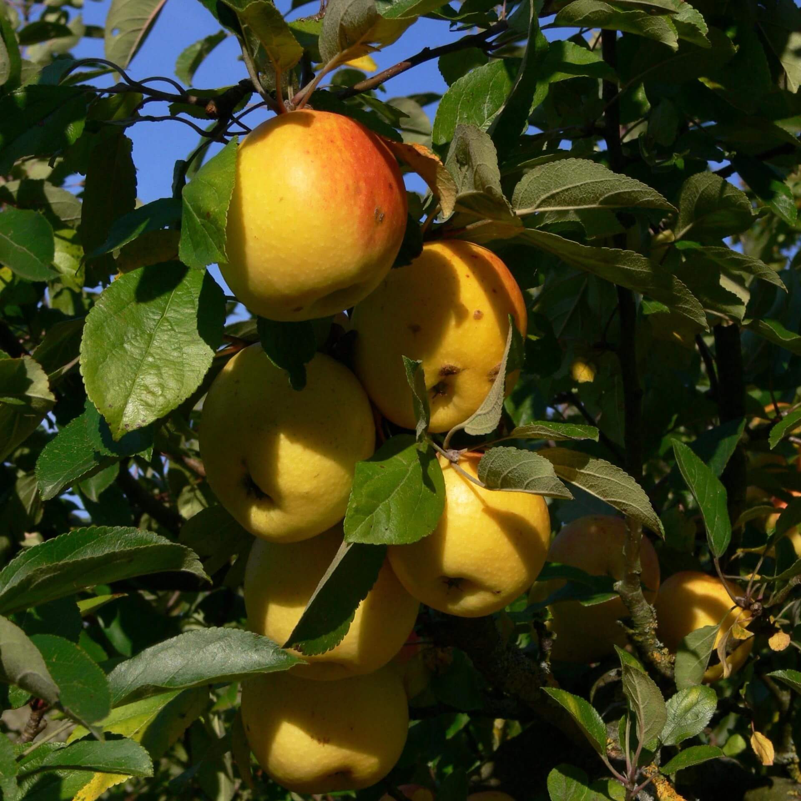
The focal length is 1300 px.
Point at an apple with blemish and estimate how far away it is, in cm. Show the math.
Position in the image: (438, 331)
Endpoints: (385, 416), (488, 250)
Apparent span = √((488 − 385)² + (416 − 250)²) = 195 px
Actual span ≈ 7.8 cm
Depth = focal length × actual span / apparent span = 1300 × 7.8 / 195 = 52.0 cm
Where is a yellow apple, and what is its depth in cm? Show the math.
Position in the image: (312, 216)
Endpoints: (282, 319), (341, 115)
Apparent span = √((341 − 282)² + (319 − 115)²) = 212 px
Actual span ≈ 7.5 cm
Depth = focal length × actual span / apparent span = 1300 × 7.5 / 212 = 46.0 cm
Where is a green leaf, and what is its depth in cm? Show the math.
Position in the image: (196, 663)
Endpoints: (108, 679), (295, 657)
Apparent span = √((295 − 108)² + (679 − 657)²) = 188 px
Actual span ≈ 6.7 cm
Depth = focal length × actual span / apparent span = 1300 × 6.7 / 188 = 46.3 cm
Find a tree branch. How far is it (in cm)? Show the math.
Position in the image: (630, 405)
Endpoints: (605, 30), (663, 674)
Apparent span = √((663 − 605)² + (674 − 30)²) = 647 px
Actual span ≈ 33.7 cm
Depth = focal length × actual span / apparent span = 1300 × 33.7 / 647 = 67.7 cm
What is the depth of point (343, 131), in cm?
46.8
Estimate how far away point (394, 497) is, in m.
0.475
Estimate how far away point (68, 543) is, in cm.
46.0
